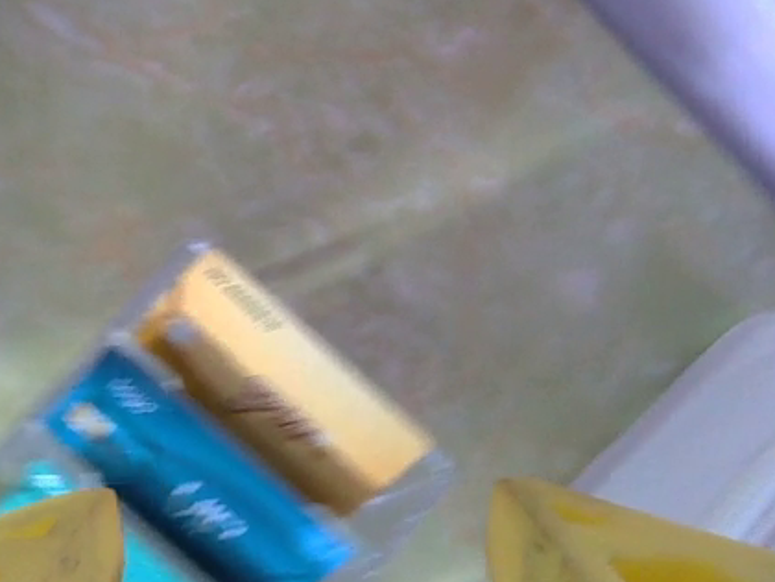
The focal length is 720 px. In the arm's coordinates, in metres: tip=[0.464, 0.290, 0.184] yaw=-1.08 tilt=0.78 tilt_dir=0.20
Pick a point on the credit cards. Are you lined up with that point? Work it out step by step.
Credit cards: at (229, 431)
Where the gripper would land if lowered straight down: (185, 493)
Error right in the picture ≈ 0.013 m
Error up in the picture ≈ 0.017 m
Picture right, in the arm's axes = (cos(yaw), sin(yaw)) = (cos(-1.08), sin(-1.08)) = (0.471, -0.882)
Picture up, in the arm's axes = (-sin(yaw), cos(yaw)) = (0.882, 0.471)
Move = error right * picture right + error up * picture up = 0.013 * (0.471, -0.882) + 0.017 * (0.882, 0.471) = (0.021, -0.003) m
New position = tip + move = (0.464, 0.290) + (0.021, -0.003) = (0.485, 0.287) m
Length of the move = sqrt(0.021^2 + (-0.003)^2) = 0.021 m
Lined up (within 0.02 m)? 0.021 >= 0.02, so no
